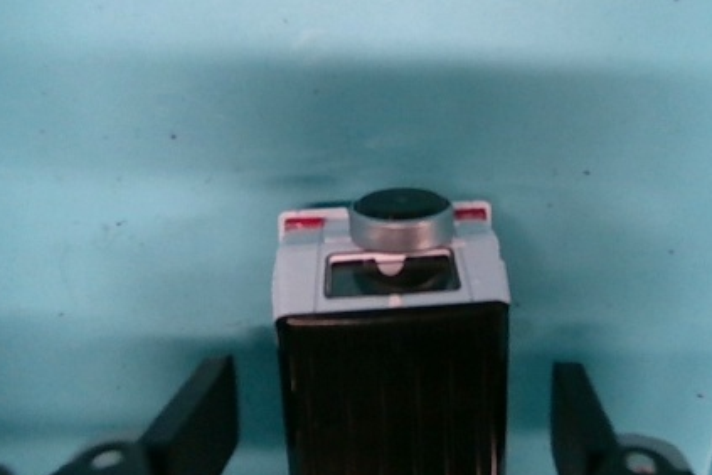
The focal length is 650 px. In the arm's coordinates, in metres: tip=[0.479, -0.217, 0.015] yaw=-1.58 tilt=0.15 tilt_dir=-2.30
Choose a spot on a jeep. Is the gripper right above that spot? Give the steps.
Jeep: pixel (387, 391)
Going straight down, the gripper lands at: (398, 388)
Error right in the picture ~ -0.003 m
Error up in the picture ~ 0.022 m
Picture right, in the arm's axes = (cos(yaw), sin(yaw)) = (cos(-1.58), sin(-1.58)) = (-0.009, -1.000)
Picture up, in the arm's axes = (-sin(yaw), cos(yaw)) = (1.000, -0.009)
Move = error right * picture right + error up * picture up = -0.003 * (-0.009, -1.000) + 0.022 * (1.000, -0.009) = (0.022, 0.003) m
Target = tip + move = (0.479, -0.217) + (0.022, 0.003) = (0.501, -0.214) m
Length of the move = sqrt(0.022**2 + 0.003**2) = 0.022 m
Lined up (within 0.02 m)? 0.022 >= 0.02, so no
